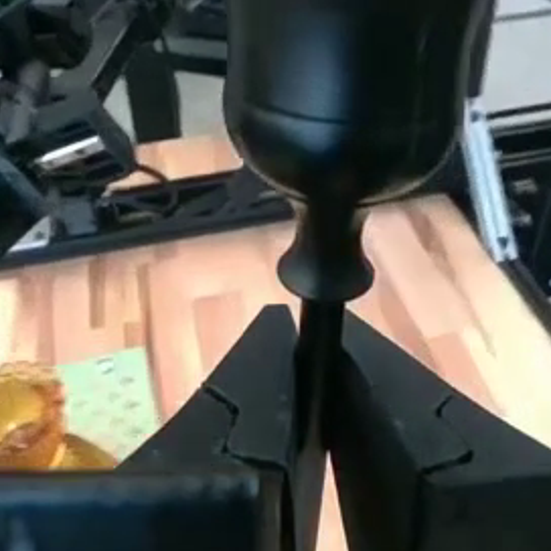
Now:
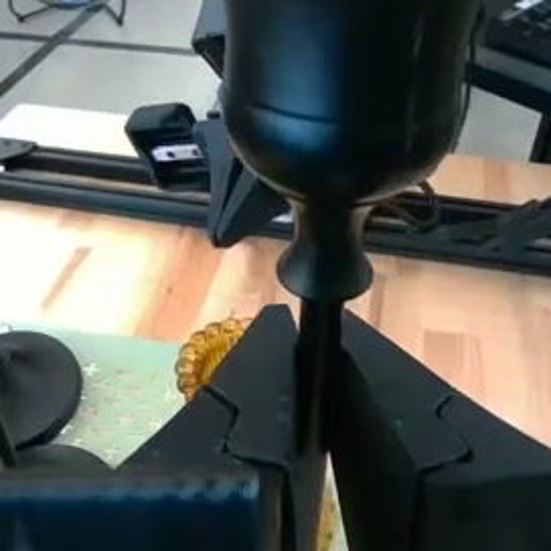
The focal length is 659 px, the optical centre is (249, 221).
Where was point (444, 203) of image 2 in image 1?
[180, 185]
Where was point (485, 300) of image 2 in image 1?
[235, 258]
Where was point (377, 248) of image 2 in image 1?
[133, 242]
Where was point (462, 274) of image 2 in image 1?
[212, 241]
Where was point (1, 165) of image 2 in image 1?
out of view
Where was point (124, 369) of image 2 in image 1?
out of view
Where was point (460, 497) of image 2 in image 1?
on the gripper
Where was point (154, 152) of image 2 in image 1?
out of view
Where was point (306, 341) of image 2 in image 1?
on the gripper
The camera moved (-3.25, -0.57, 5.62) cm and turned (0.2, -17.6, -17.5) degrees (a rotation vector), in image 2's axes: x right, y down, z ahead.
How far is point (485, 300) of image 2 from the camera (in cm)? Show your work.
Same point in image 1: (235, 258)
Lens distortion: small
With the camera's turn undone = (235, 258) rotated by (-0.2, 17.6, 17.5) degrees = (428, 287)
Disparity in x = 428 - 485 = -57 px
Pixels from centre = 428 - 249 = 179 px
Depth = (focal length * move right - pixels from centre * move ahead) / disparity = (659 * (-3.25) - 179 * 5.62) / (-57) = (-2141.75 - 1005.98) / (-57) = -3147.73 / (-57) = 55.2 cm
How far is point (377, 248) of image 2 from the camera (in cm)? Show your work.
Same point in image 1: (133, 242)
Lens distortion: small
With the camera's turn undone = (133, 242) rotated by (-0.2, 17.6, 17.5) degrees = (333, 239)
Disparity in x = 333 - 377 = -44 px
Pixels from centre = 333 - 249 = 84 px
Depth = (focal length * move right - pixels from centre * move ahead) / disparity = (659 * (-3.25) - 84 * 5.62) / (-44) = (-2141.75 - 472.08) / (-44) = -2613.83 / (-44) = 59.4 cm
